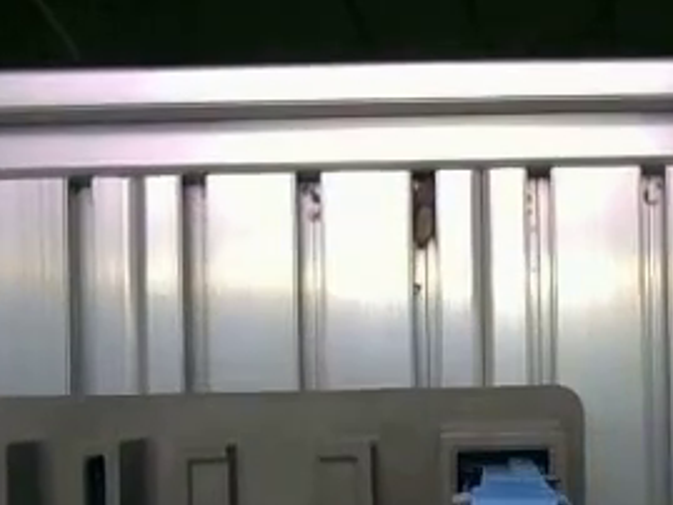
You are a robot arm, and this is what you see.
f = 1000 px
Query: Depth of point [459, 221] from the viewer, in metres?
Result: 0.35
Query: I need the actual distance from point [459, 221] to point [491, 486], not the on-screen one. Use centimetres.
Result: 17
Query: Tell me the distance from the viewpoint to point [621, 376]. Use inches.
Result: 13
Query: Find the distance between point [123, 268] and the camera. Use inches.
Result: 14
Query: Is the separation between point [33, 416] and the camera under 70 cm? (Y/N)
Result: Y
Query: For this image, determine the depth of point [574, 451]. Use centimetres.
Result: 33
